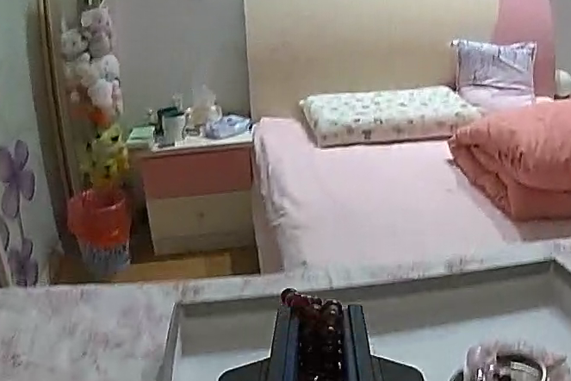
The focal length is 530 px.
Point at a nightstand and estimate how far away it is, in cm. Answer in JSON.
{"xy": [199, 184], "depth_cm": 206.7}
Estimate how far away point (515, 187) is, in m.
1.340
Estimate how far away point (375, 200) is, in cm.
148.3
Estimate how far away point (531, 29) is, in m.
2.378
